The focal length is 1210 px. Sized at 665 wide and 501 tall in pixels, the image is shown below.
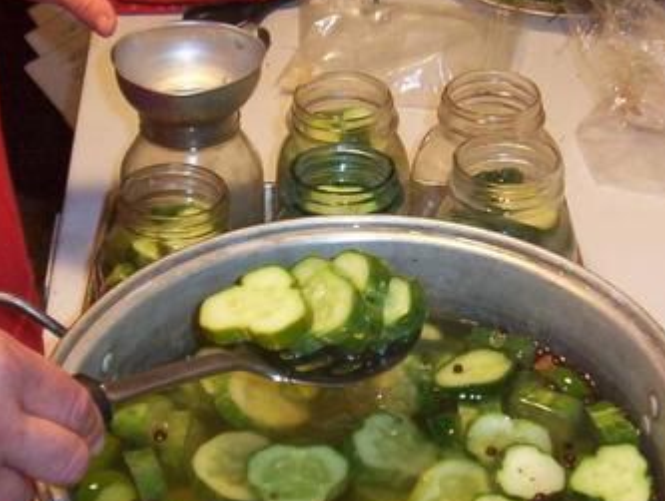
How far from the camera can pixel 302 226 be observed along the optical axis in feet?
2.39

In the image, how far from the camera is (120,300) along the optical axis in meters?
0.66

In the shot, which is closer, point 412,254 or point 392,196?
point 412,254

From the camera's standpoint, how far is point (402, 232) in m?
0.74

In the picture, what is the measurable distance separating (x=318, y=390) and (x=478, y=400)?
0.10 meters

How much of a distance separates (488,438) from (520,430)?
0.06 feet

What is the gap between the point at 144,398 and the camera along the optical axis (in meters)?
0.70

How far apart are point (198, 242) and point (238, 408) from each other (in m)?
0.11

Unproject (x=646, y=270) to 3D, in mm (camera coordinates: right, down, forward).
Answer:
(268, 17, 1038)

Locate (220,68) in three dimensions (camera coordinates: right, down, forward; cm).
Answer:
(-9, -15, 98)

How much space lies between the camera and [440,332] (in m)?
0.76

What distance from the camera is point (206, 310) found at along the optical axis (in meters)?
0.67

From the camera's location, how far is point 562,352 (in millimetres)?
731

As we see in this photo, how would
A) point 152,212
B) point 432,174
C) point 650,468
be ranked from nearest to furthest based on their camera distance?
point 650,468
point 152,212
point 432,174

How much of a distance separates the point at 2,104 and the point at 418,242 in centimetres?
228

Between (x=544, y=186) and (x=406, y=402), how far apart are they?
0.21 meters

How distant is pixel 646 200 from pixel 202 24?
447mm

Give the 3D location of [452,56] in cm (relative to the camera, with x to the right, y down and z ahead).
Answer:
(13, -21, 131)

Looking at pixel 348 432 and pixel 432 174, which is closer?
pixel 348 432

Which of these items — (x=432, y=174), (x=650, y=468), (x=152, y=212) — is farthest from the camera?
(x=432, y=174)

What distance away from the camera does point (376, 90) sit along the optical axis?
994 mm

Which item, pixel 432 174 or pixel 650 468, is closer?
pixel 650 468

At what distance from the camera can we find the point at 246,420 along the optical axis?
2.35 ft
